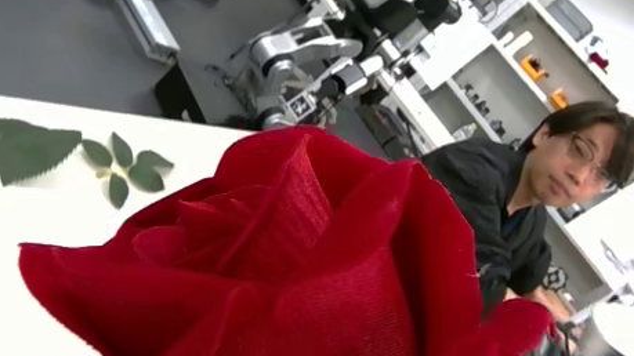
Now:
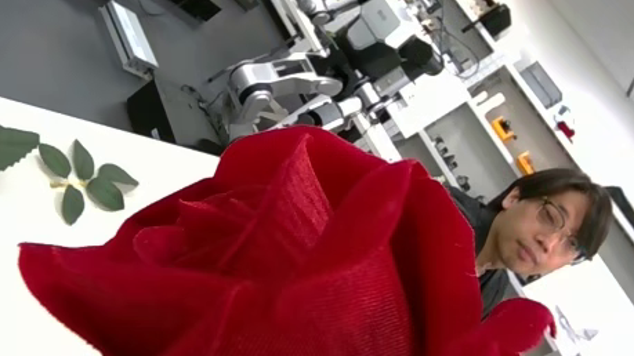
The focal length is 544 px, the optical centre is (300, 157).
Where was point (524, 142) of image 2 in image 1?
[556, 79]
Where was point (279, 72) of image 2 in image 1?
[298, 40]
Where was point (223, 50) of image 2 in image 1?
[241, 24]
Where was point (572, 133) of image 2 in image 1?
[606, 63]
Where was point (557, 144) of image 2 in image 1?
[591, 76]
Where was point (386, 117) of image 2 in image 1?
[410, 72]
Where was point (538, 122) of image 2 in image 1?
[569, 56]
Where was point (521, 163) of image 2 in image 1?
[555, 100]
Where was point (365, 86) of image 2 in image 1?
[384, 43]
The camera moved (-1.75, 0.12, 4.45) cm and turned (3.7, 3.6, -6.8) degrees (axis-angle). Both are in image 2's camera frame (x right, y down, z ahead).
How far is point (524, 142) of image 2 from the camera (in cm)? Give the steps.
In image 1: (556, 79)
Lens distortion: small
Without the rotation = (556, 79) rotated by (-3.7, -3.6, 6.8) degrees = (519, 144)
Parallax in x = 519 - 524 = -5 px, too small to triangulate
Depth by eye: about 486.2 cm
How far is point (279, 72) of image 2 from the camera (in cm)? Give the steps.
In image 1: (298, 40)
Lens distortion: small
Without the rotation = (298, 40) rotated by (-3.7, -3.6, 6.8) degrees = (276, 75)
Parallax in x = 276 - 279 = -3 px, too small to triangulate
Depth by eye: about 221.7 cm
